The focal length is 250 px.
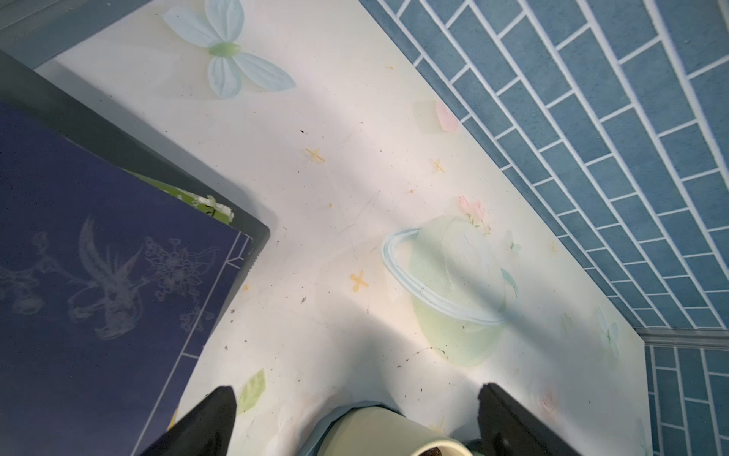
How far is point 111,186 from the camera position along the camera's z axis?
0.125 meters

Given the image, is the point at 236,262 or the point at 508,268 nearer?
the point at 236,262

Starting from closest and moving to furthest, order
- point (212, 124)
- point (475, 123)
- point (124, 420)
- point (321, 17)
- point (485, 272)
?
1. point (124, 420)
2. point (212, 124)
3. point (321, 17)
4. point (485, 272)
5. point (475, 123)

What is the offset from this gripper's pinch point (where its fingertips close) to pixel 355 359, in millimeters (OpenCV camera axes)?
(-1, 57, 158)

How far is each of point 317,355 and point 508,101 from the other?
0.444m

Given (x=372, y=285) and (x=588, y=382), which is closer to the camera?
(x=372, y=285)

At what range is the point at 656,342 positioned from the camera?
657 mm

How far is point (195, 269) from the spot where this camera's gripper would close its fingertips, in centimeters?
10.7

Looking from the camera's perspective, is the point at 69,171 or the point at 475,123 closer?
the point at 69,171

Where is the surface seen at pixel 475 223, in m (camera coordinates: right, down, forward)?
(0.186, -0.030, 0.398)

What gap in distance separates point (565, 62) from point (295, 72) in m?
0.352

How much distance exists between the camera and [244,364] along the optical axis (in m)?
0.206

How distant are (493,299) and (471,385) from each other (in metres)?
0.121

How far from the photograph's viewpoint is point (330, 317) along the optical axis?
0.249 meters

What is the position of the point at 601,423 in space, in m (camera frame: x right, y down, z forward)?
(0.455, 0.308, 0.471)

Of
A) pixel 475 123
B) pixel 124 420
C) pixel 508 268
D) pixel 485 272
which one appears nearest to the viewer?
pixel 124 420

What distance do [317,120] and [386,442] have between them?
290 millimetres

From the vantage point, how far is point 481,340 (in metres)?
0.351

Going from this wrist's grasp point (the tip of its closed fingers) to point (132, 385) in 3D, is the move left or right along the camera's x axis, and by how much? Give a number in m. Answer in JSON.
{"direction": "left", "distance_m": 0.104}

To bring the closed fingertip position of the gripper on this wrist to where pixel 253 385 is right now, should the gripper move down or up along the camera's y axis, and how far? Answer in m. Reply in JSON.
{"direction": "down", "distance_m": 0.056}

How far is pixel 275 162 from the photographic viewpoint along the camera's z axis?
10.05 inches

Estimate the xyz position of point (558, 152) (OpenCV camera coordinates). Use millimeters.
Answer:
(339, -144, 428)

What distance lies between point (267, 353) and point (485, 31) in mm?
461

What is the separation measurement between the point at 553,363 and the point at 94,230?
580 mm

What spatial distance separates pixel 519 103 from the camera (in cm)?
39.9

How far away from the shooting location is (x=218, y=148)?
23.1cm

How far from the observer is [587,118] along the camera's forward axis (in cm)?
37.5
